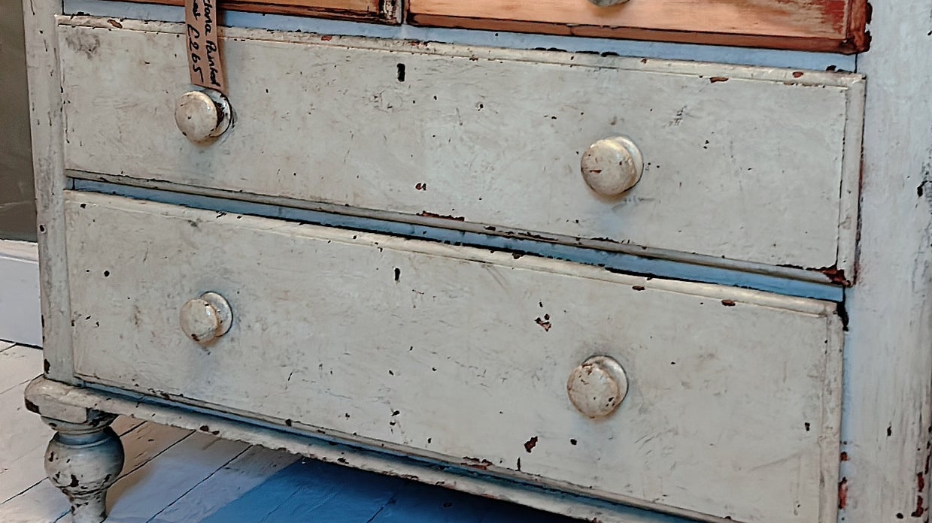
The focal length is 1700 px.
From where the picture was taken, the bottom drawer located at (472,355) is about 1.72 meters away.
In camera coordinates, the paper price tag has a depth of 1.80 meters.
